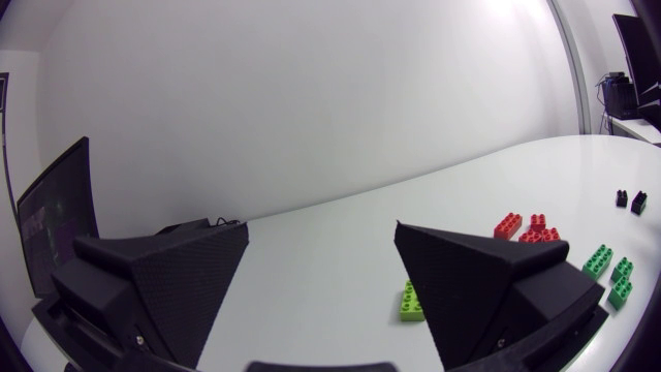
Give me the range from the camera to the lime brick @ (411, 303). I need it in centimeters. 23.8 cm
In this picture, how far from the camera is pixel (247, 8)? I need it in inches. 26.4 in
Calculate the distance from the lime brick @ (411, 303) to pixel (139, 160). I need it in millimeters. 1066 mm
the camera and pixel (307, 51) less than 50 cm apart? No
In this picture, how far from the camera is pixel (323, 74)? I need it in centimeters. 72.2 cm
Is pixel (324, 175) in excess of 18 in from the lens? Yes
